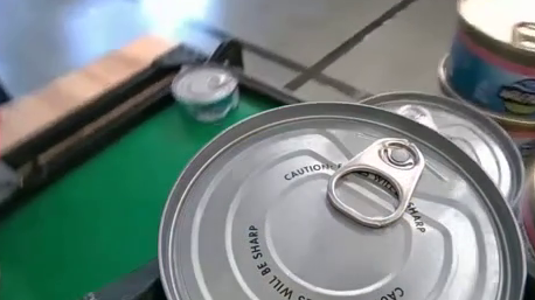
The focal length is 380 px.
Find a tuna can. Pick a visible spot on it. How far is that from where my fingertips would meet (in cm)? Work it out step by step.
Where the fingertips would meet: pixel (343, 268), depth ≈ 10.9 cm
Tuna can: pixel (308, 284), depth ≈ 7.9 cm
Forward = object depth - fingertip depth = 7.9 - 10.9 = -3.0 cm
Right of the fingertips ≈ -1.0 cm
Down from the fingertips ≈ -0.2 cm
Total distance = √(forward² + right² + down²) = √((-3.0)² + (-1.0)² + (-0.2)²) = 3.2 cm
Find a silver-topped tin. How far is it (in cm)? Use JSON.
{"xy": [440, 113], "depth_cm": 20.3}
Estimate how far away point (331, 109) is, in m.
0.106
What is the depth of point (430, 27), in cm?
229.7
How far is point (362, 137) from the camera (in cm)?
10.2
